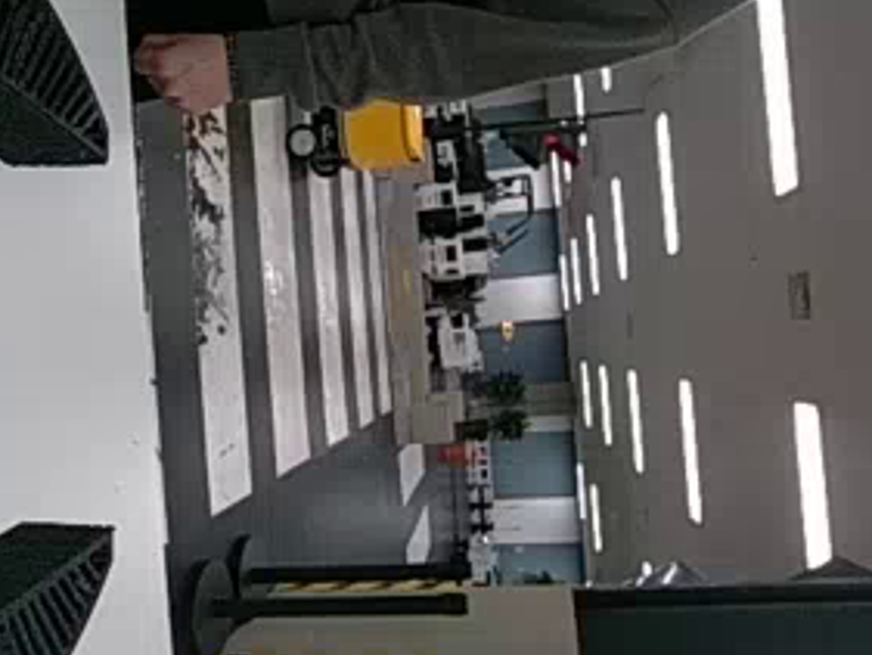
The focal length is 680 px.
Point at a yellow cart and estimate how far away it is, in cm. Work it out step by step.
Location: (367, 138)
Endpoints: (286, 146), (422, 132)
Size in the image = √((422 - 286)² + (146 - 132)²) = 137 px
Physical size ≈ 76.5 cm
Depth = focal length × physical size / size in the image = 680 × 76.5 / 137 = 379.7 cm
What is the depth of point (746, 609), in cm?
134.5
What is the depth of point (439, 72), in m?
0.719
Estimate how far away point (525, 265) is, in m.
11.813
